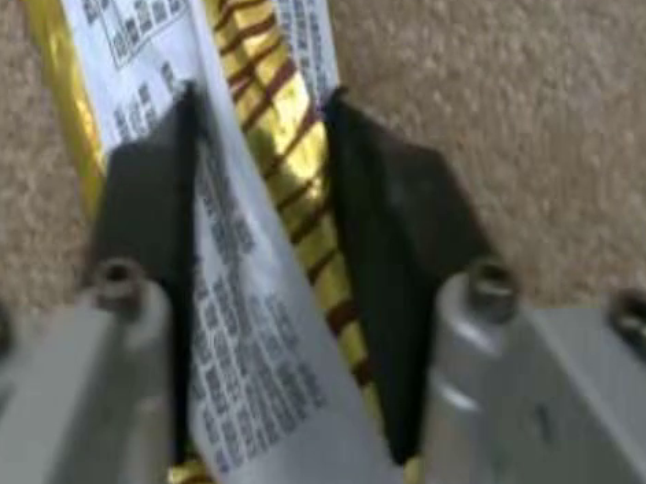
[request] What distance separates the spot at <207, 392> from the camera? Roughly is fine.
[reply] 12 cm.
[request] What distance separates the spot at <95, 344> from the camera? Roughly is fine.
[reply] 7 cm.
[request] What distance separates the spot at <264, 151> from the camera? Roughly is fine.
[reply] 12 cm.
